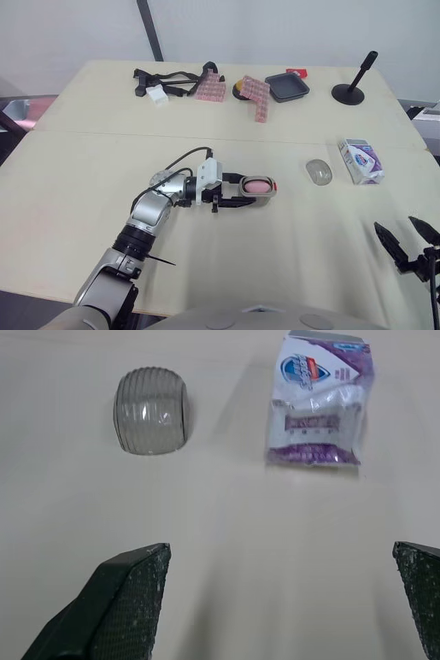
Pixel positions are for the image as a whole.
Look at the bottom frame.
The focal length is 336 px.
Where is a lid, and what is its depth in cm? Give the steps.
Position in the image: (152, 421)
Opposite edges: (151, 367), (151, 455)
Apparent size = 455 - 367 = 88 px
Actual size ≈ 5.5 cm
Distance from the camera = focal length · actual size / apparent size = 336 · 5.5 / 88 = 21.0 cm
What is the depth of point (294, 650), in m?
0.135
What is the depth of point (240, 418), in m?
0.234
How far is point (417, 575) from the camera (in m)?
0.091
